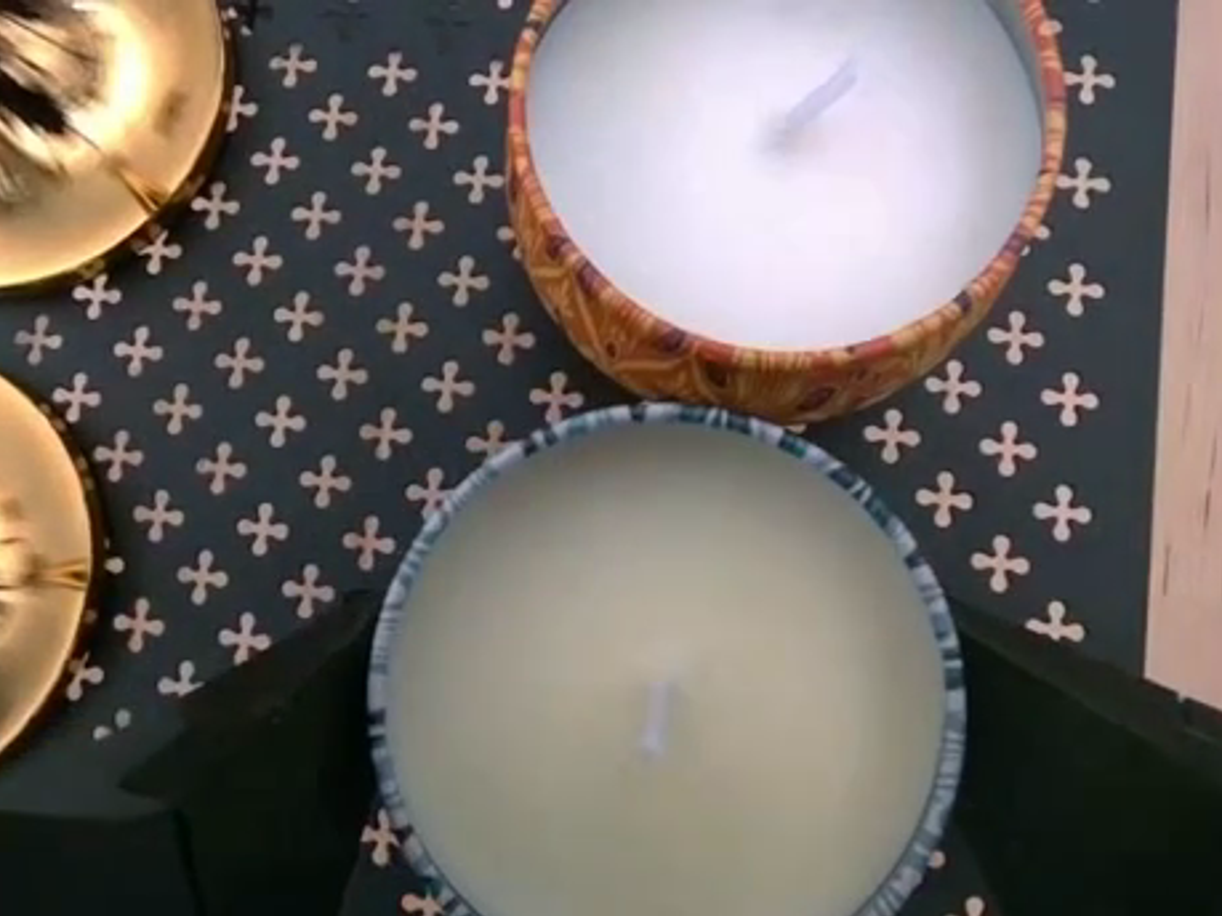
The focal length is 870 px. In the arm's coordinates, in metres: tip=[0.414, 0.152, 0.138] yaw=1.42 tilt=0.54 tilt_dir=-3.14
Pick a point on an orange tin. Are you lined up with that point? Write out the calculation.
Orange tin: at (786, 198)
Spot straight below the gripper: (659, 638)
Gap right in the image ~ 0.014 m
Gap up in the image ~ 0.046 m
Image right, in the arm's axes = (cos(yaw), sin(yaw)) = (cos(1.42), sin(1.42)) = (0.150, 0.989)
Image up, in the arm's axes = (-sin(yaw), cos(yaw)) = (-0.989, 0.150)
Move = gap right * image right + gap up * image up = 0.014 * (0.150, 0.989) + 0.046 * (-0.989, 0.150) = (-0.043, 0.021) m
Target = tip + move = (0.414, 0.152) + (-0.043, 0.021) = (0.371, 0.173) m
Distance to move = sqrt((-0.043)**2 + 0.021**2) = 0.048 m
Lined up (within 0.02 m)? 0.048 >= 0.02, so no
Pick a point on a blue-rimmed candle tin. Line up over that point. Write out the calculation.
Blue-rimmed candle tin: at (658, 698)
Spot straight below the gripper: (659, 638)
Gap right in the image ~ 0.000 m
Gap up in the image ~ -0.007 m
Image right, in the arm's axes = (cos(yaw), sin(yaw)) = (cos(1.42), sin(1.42)) = (0.150, 0.989)
Image up, in the arm's axes = (-sin(yaw), cos(yaw)) = (-0.989, 0.150)
Move = gap right * image right + gap up * image up = 0.000 * (0.150, 0.989) + (-0.007) * (-0.989, 0.150) = (0.007, -0.001) m
Target = tip + move = (0.414, 0.152) + (0.007, -0.001) = (0.421, 0.151) m
Distance to move = sqrt(0.007**2 + (-0.001)**2) = 0.007 m
Lined up to begin with (within 0.02 m)? 0.007 < 0.02, so yes
